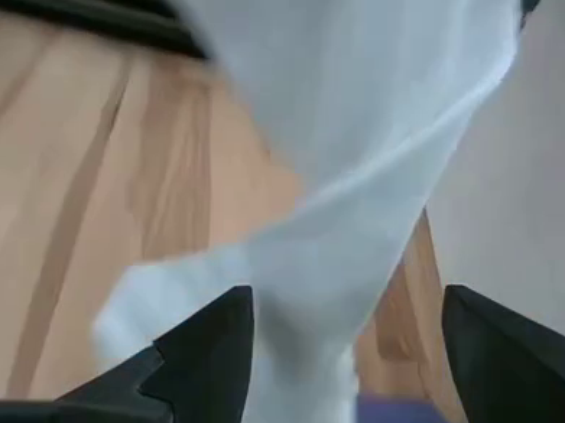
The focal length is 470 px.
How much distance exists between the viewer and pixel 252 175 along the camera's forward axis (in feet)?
1.33

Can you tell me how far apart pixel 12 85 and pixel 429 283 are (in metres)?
0.38

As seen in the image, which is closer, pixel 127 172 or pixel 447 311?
pixel 447 311

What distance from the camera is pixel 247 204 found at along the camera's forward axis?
385mm

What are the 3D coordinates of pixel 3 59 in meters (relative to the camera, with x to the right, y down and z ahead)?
(-0.234, -0.127, 0.405)

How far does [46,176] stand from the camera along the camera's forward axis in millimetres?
349

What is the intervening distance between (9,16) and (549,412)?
51.4cm

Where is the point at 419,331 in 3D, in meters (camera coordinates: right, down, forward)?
(0.107, 0.093, 0.357)

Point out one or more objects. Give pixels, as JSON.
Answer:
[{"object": "sock", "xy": [354, 153]}]

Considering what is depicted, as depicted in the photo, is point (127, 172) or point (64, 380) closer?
point (64, 380)

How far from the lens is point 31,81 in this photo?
0.40 m

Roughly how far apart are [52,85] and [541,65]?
37.3 centimetres

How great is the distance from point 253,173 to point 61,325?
19.2 cm

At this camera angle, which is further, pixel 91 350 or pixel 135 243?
pixel 135 243

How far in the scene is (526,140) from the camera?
0.973 feet

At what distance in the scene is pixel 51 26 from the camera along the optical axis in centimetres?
44.5

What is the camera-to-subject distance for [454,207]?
38.0 centimetres

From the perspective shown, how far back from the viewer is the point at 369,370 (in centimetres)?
32.6
